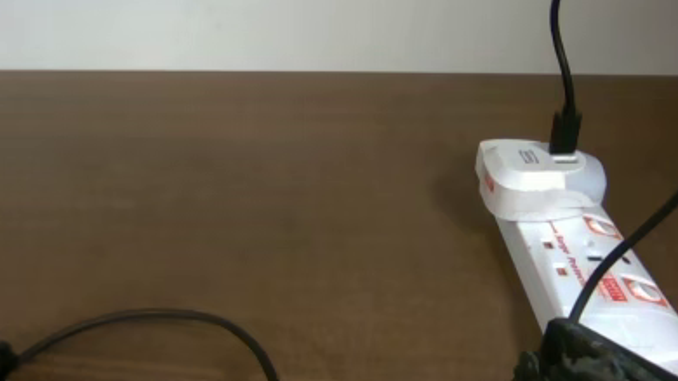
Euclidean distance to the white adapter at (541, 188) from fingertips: 29.2 cm
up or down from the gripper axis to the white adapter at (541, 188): down
